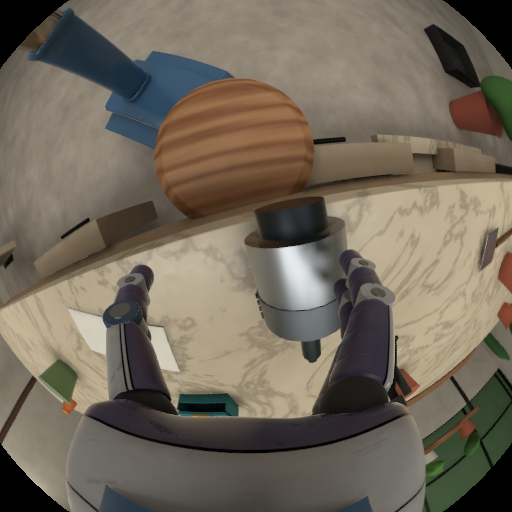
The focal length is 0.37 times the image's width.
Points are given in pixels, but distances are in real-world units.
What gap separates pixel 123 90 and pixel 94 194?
827 millimetres

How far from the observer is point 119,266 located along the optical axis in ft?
0.795

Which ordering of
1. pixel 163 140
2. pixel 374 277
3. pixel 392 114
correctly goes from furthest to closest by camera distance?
pixel 392 114
pixel 163 140
pixel 374 277

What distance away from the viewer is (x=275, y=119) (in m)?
0.356

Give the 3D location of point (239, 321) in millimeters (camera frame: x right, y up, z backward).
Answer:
(-26, -103, -287)

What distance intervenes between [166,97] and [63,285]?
0.851m

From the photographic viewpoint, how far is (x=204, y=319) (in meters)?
0.284

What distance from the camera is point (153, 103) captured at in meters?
0.591

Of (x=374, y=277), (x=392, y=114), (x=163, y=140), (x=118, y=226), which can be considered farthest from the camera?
(x=392, y=114)

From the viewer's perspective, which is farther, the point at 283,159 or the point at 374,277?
the point at 283,159

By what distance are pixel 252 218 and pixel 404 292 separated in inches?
12.60

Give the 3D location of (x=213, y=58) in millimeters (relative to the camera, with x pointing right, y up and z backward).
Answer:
(-256, 1191, -688)

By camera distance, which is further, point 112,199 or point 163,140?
point 112,199

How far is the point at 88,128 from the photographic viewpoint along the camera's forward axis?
2.502ft

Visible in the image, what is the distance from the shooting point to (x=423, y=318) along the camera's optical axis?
0.330m

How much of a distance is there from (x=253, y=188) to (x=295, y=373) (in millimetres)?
426

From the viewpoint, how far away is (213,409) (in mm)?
410

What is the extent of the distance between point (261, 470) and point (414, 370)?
0.857 metres

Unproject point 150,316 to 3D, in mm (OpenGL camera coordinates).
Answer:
(-180, -103, -280)

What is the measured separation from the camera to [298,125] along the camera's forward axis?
0.362 m

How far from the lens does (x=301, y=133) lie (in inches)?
14.56

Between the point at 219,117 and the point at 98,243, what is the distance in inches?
21.18

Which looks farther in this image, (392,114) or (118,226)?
(392,114)
